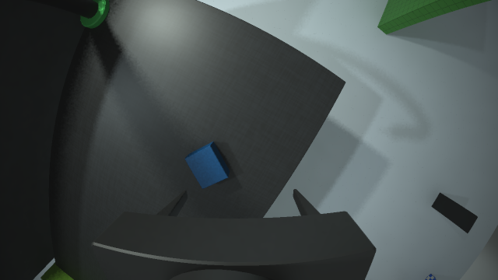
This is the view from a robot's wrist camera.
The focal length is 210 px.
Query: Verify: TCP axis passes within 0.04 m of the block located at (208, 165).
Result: Nope
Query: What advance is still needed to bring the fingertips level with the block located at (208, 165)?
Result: Approx. 0.233 m
